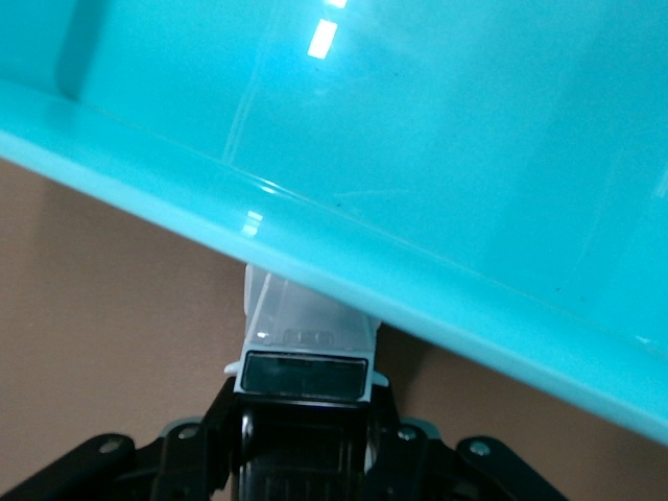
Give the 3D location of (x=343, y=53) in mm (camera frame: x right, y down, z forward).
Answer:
(3, -80, 161)

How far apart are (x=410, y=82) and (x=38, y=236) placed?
0.173m

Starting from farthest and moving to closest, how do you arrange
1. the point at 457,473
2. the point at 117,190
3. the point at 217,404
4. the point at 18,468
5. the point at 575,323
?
the point at 18,468
the point at 575,323
the point at 217,404
the point at 457,473
the point at 117,190

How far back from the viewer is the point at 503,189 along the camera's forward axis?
0.534 ft

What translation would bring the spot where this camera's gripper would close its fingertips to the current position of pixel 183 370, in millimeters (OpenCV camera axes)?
(-57, -7, 15)

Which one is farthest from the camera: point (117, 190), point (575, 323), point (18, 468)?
point (18, 468)

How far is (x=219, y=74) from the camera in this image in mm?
165

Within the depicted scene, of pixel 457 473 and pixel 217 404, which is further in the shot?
pixel 217 404

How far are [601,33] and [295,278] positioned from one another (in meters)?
0.165

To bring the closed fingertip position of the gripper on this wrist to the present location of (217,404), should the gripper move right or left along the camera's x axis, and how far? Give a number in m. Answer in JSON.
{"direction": "left", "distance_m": 0.029}

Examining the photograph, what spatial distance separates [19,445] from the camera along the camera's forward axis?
0.612ft

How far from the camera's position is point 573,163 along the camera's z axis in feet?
0.527

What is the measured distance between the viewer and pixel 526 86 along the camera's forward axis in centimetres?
16.0

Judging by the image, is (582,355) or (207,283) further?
(207,283)

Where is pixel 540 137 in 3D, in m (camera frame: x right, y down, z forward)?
(0.082, -0.046, 0.161)

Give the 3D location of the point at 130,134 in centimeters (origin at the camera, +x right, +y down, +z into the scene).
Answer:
(-8.0, -4.6, 15.6)

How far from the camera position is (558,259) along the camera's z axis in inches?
6.47

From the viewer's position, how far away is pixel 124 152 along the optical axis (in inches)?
4.63

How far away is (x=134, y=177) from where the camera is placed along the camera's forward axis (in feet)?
0.284

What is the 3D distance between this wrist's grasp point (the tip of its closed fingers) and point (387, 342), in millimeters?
40

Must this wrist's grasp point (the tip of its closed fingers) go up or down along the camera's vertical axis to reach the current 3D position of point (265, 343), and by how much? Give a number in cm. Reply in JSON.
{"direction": "up", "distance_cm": 2.9}

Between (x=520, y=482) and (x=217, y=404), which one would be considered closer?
(x=520, y=482)

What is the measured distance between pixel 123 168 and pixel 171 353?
110mm

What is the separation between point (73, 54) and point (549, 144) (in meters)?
0.198

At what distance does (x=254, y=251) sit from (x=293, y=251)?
1.0 cm

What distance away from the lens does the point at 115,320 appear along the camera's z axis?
0.178 meters

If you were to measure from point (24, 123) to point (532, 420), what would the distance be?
0.211m
